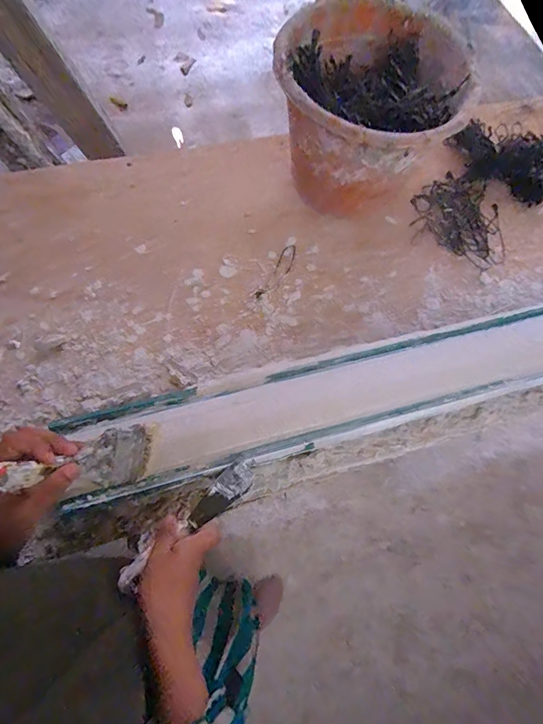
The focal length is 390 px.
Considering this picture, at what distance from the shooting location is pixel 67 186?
2.125ft

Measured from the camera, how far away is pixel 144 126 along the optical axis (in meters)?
1.784

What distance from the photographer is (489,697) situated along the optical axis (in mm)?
1157

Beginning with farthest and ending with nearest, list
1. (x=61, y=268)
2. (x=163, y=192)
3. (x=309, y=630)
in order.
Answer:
(x=309, y=630)
(x=163, y=192)
(x=61, y=268)

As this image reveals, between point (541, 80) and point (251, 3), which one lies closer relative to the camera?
point (541, 80)

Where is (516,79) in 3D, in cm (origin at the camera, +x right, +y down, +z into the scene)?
(73.8, -85.0, 118.5)

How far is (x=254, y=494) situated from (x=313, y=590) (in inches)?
35.74

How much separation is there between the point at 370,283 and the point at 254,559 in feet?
3.256

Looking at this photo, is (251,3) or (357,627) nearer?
(357,627)

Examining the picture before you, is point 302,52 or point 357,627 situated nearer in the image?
point 302,52

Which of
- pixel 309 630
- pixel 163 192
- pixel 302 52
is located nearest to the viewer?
pixel 302 52

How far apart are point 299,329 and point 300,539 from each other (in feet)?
2.961

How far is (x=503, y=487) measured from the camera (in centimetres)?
141.3

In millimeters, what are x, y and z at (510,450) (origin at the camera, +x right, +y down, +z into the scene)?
(850, 316, 1355)

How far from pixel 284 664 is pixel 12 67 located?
1.597 metres

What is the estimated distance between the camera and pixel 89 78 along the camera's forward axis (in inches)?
77.28

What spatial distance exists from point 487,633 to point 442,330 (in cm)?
123.0

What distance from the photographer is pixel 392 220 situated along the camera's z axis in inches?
26.09

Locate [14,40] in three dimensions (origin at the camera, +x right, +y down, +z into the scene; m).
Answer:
(-0.463, -0.581, 0.725)

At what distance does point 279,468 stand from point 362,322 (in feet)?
0.832

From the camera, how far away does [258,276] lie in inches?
24.01

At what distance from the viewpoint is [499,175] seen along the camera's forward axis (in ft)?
2.288

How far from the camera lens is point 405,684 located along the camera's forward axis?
118.9 centimetres
